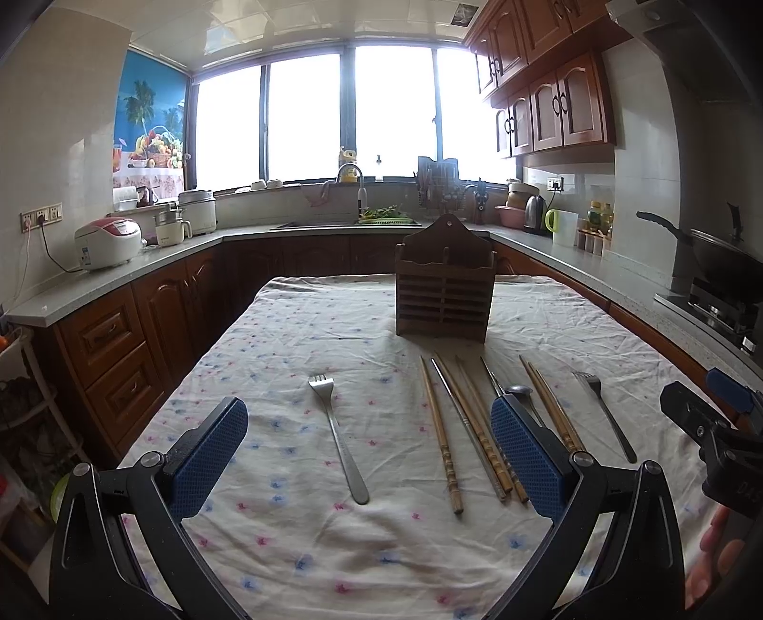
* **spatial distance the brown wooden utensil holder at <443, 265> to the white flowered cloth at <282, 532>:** 15 inches
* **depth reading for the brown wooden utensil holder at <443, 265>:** 16 inches
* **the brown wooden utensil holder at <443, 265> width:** 6 inches
